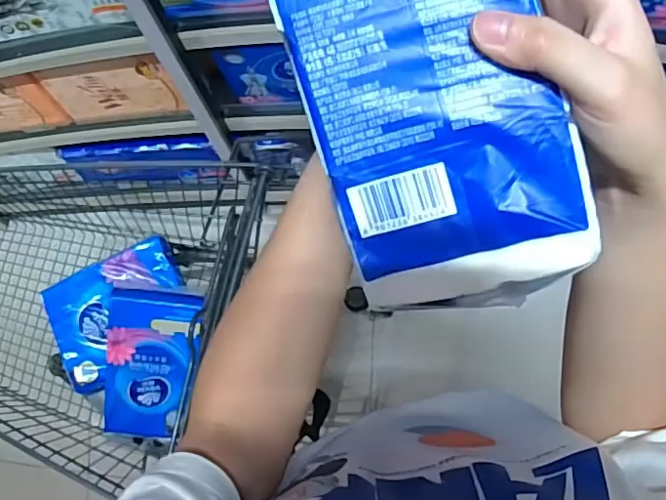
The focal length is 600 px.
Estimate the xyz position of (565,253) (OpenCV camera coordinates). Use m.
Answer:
(0.091, 0.000, 0.225)

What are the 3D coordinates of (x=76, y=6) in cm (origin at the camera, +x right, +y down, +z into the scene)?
(-44.8, -44.2, 93.5)

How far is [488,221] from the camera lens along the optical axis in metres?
0.23

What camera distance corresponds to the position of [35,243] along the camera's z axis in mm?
1164

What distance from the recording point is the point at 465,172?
22.7 cm

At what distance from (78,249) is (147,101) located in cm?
34.4

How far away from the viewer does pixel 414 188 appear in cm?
23.2

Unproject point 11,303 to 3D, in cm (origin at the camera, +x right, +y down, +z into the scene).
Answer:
(-66.6, 9.4, 111.5)

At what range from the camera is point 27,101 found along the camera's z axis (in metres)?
1.21

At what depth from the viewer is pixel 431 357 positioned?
57.39 inches

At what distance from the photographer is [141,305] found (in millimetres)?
930

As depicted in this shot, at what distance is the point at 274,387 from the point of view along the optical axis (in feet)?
1.32

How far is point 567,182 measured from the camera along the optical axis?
21.8 cm
